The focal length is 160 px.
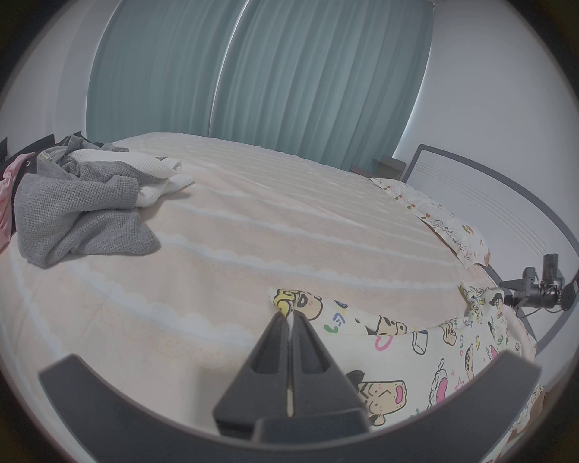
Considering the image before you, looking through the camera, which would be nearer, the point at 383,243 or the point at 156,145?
the point at 383,243

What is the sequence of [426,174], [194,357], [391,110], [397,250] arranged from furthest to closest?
[391,110], [426,174], [397,250], [194,357]

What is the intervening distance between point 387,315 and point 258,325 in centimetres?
13.6

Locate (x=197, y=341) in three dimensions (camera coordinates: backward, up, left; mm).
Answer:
(-84, -75, 62)

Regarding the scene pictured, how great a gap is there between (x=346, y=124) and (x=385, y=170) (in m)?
0.573

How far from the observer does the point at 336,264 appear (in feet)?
0.627

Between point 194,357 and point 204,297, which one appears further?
point 204,297

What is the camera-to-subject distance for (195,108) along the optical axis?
34.54 inches

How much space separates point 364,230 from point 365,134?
1360mm

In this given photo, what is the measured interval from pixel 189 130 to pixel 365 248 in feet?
4.636

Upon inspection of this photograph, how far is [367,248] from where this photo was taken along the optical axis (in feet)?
0.805

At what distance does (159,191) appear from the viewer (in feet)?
0.604

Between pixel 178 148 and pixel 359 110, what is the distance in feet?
4.399

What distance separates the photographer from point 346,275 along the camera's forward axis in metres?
0.179

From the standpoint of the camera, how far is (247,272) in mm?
146

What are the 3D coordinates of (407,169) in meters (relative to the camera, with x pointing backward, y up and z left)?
(-1.048, 0.519, -0.993)

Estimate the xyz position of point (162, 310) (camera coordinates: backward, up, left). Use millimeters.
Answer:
(-91, -60, 95)

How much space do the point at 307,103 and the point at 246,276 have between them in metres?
1.334

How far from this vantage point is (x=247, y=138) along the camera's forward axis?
1094 mm

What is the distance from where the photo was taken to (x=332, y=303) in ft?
0.382

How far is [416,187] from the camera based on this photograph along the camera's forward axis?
0.939 meters

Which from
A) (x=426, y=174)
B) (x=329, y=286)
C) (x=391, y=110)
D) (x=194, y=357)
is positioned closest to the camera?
(x=194, y=357)

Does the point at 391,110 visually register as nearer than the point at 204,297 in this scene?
No
